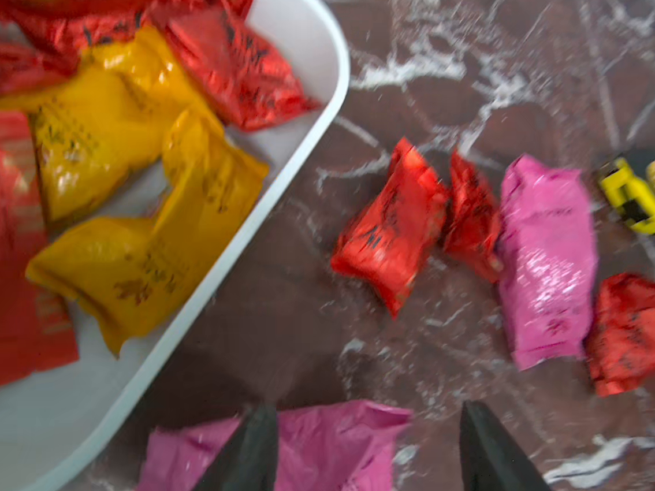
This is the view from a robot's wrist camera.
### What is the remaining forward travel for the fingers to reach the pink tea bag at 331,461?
3.9 cm

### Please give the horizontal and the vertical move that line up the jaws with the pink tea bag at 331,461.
1.6 cm left; 8.2 cm down

